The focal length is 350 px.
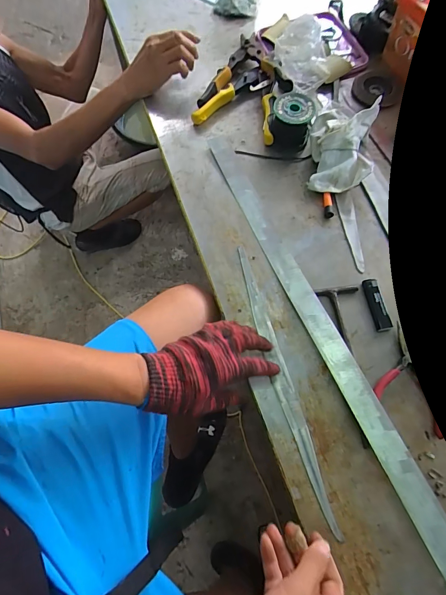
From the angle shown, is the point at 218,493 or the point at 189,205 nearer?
the point at 189,205

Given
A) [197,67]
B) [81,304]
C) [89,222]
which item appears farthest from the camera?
[81,304]

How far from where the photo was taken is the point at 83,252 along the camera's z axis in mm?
1413

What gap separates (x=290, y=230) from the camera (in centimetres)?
57.9

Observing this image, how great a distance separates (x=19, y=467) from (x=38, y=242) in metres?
1.290

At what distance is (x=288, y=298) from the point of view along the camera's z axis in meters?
0.537

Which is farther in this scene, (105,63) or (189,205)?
(105,63)

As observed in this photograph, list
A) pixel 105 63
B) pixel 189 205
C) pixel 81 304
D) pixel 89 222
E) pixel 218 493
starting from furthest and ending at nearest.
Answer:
1. pixel 105 63
2. pixel 81 304
3. pixel 89 222
4. pixel 218 493
5. pixel 189 205

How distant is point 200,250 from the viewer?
0.573 meters

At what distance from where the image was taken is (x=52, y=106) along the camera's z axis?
1140mm

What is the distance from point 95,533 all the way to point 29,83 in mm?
1239

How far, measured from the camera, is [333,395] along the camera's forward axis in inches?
18.86

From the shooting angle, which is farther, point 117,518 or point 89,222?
point 89,222

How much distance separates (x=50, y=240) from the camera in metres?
1.442

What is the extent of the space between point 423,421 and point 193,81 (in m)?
0.719

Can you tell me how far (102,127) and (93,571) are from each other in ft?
2.523

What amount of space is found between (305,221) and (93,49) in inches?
40.04

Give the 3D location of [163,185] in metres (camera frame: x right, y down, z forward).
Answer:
(-0.203, -0.379, 1.187)

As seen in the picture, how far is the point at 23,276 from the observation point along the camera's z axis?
1.415 metres

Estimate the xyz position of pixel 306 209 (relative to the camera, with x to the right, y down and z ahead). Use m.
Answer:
(0.141, -0.149, 0.595)

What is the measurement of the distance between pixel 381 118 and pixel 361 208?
0.212 m

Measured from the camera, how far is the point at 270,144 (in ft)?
2.104

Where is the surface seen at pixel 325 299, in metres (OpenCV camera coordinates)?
(0.157, 0.002, 0.536)
